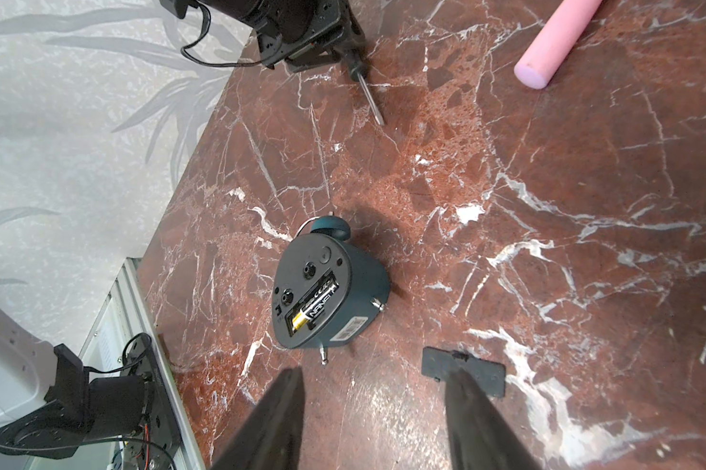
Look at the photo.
Q: If the gripper moves right in the camera's view, relative to the pink handle is it heading away from it or toward it?
A: Toward it
Q: Tapping the pink handle on its left edge sends it which way, away from the centre or toward the centre of the image?
A: Away from the centre
